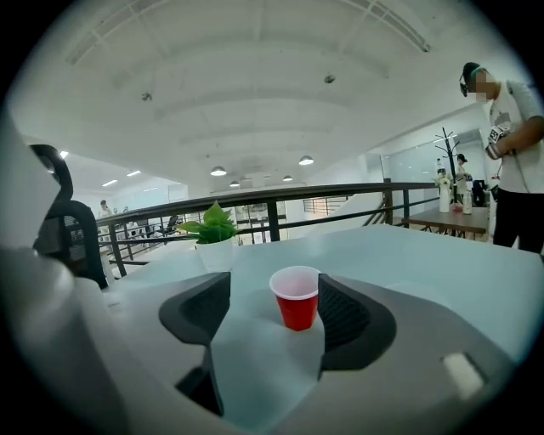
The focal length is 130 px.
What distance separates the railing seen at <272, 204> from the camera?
Approx. 0.81 m.
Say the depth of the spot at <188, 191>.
Approx. 5.13 m.
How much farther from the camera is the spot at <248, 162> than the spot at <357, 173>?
Approx. 2.21 m.
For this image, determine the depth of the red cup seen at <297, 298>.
Approx. 0.13 m.
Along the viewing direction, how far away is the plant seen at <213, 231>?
Approx. 0.34 m.
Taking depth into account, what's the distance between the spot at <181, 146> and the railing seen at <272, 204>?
Approx. 5.19 m.
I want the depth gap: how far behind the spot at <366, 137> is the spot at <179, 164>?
Approx. 2.11 m.
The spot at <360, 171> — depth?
Approx. 3.40 m.
